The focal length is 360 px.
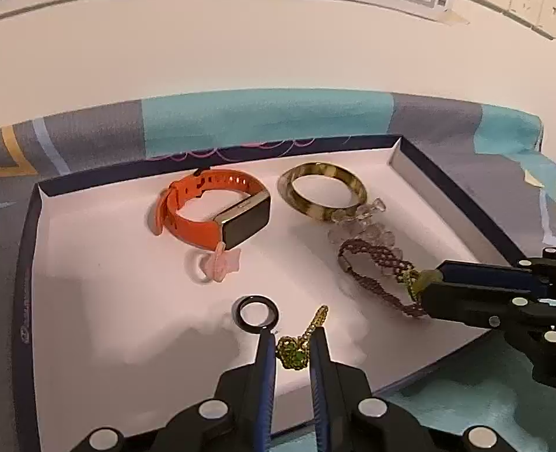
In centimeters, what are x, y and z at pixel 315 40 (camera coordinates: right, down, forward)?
(3.4, -17.3, 30.2)

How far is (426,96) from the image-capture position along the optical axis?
38.9 centimetres

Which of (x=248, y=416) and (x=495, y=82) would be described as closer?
(x=248, y=416)

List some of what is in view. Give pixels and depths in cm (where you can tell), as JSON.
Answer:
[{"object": "tortoiseshell bangle", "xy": [324, 193]}, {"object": "maroon beaded bracelet", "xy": [375, 269]}, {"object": "black ring", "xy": [255, 312]}, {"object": "orange watch", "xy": [217, 216]}, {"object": "white tray", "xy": [20, 327], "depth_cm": 12.9}, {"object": "pink ring", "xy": [217, 269]}]

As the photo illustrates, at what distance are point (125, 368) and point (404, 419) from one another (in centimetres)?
13.1

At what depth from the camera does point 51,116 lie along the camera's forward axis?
240 mm

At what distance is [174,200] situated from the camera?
22.5cm

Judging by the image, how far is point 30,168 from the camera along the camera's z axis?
0.804ft

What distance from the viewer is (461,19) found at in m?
0.334

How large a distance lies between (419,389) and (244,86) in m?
0.276

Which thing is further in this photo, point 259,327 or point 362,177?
point 362,177

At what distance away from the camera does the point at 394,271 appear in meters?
0.210

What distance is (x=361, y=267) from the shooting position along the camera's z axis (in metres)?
0.215

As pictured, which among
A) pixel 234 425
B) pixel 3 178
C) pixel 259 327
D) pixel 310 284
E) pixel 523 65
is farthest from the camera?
pixel 523 65

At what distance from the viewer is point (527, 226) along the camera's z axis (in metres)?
0.288

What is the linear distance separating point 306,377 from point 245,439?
9.6 cm

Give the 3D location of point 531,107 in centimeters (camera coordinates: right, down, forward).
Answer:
(43.8, -21.6, 48.7)

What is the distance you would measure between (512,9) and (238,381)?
52.5cm
